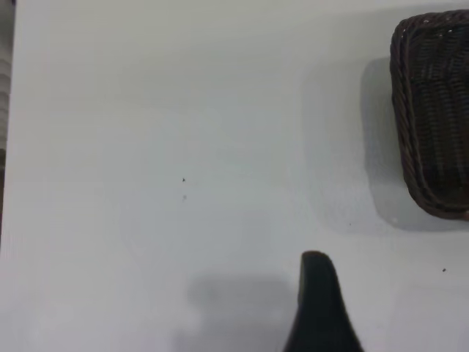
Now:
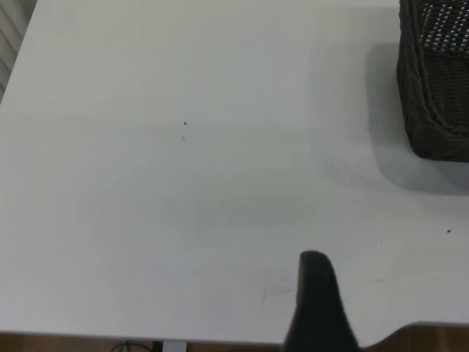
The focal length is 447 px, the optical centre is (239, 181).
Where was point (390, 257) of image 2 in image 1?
[386, 304]
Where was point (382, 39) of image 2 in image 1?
[377, 52]
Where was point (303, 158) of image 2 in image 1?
[300, 204]
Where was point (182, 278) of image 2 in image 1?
out of view
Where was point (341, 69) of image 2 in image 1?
[334, 94]
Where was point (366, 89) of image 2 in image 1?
[361, 117]
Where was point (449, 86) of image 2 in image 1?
[447, 113]
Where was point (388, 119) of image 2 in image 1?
[384, 151]
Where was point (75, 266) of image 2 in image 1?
out of view
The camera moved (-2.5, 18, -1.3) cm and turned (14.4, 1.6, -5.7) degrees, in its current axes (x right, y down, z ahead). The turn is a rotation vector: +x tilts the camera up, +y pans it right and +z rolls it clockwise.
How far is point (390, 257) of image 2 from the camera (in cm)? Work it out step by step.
Same point in image 1: (386, 304)
Lens distortion: small
With the camera's turn undone = (386, 304) rotated by (-14.4, -1.6, 5.7) degrees = (368, 451)
Shift in y = 451 - 257 = 194 px
Pixels from centre = 451 - 181 = 270 px
Depth = (focal length * move down - pixels from centre * move ahead) / shift = (447 * 18 - 270 * (-1.3)) / 194 = (8046 - (-351)) / 194 = 8397 / 194 = 43.3 cm
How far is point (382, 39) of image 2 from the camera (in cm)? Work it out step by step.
Same point in image 1: (377, 52)
Lens distortion: small
With the camera's turn undone = (377, 52) rotated by (-14.4, -1.6, 5.7) degrees = (365, 181)
Shift in y = 181 - 39 = 142 px
Pixels from centre = 181 - 181 = 0 px
Depth = (focal length * move down - pixels from centre * move ahead) / shift = (447 * 18 - 0 * (-1.3)) / 142 = (8046 - 0) / 142 = 8046 / 142 = 56.7 cm
